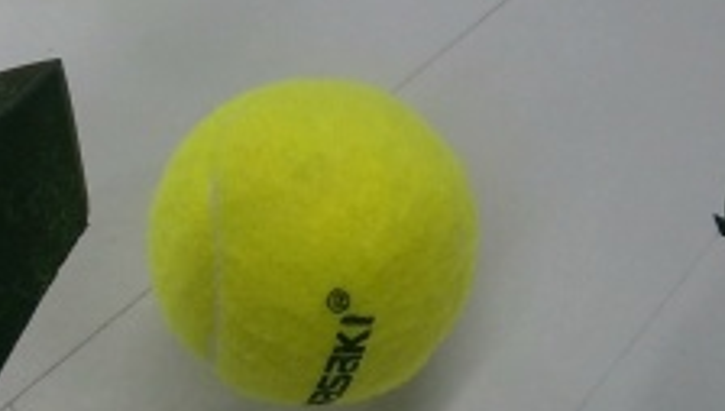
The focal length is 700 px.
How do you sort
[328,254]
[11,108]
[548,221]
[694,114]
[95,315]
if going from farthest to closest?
1. [694,114]
2. [548,221]
3. [95,315]
4. [328,254]
5. [11,108]

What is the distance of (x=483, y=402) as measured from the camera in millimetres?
160

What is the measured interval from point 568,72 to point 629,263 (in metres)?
0.06

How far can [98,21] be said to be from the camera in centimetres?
19.4

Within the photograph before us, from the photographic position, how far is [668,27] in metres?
0.22

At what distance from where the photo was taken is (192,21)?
0.20 metres

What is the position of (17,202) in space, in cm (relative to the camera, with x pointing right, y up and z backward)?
(-3.9, 0.0, -7.9)

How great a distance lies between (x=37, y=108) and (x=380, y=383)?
0.08 metres

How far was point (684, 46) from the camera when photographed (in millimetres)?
213

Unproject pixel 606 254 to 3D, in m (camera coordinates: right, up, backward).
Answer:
(0.062, -0.012, -0.180)

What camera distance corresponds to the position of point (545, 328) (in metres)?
0.17

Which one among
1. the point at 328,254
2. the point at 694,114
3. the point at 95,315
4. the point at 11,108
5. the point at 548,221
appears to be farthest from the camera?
the point at 694,114

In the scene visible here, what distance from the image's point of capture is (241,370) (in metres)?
0.13

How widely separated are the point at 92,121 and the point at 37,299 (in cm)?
10.7

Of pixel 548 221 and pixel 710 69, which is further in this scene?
pixel 710 69

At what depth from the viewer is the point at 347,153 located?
0.386ft

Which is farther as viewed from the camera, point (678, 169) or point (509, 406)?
point (678, 169)

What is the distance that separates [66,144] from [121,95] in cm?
10.1

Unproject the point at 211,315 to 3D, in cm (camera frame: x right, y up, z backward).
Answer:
(-2.6, -1.9, -12.2)

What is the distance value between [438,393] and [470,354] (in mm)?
12

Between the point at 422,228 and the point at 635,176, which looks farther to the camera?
the point at 635,176

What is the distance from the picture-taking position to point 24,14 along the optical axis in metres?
0.19

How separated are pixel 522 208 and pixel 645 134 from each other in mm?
46
